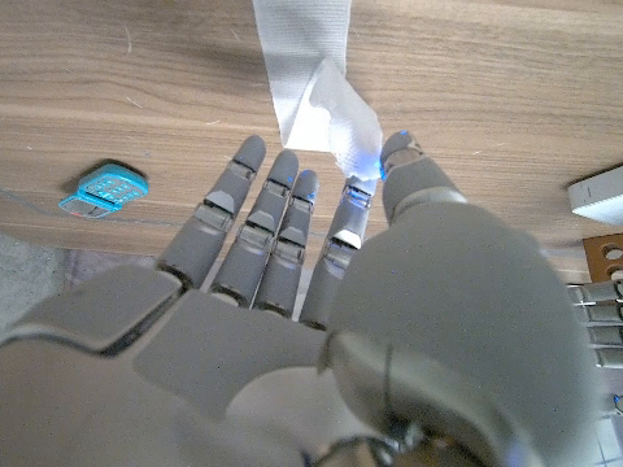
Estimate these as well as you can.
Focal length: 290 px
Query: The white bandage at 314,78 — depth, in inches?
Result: 7 inches.
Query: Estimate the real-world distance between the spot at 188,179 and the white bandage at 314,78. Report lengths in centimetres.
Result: Looks like 21 centimetres.
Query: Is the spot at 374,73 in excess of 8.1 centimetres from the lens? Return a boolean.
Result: True
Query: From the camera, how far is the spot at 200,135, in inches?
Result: It's about 10 inches away.
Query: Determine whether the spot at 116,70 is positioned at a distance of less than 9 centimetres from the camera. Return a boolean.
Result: False
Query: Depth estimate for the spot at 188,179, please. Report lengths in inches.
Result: I'd estimate 13 inches.
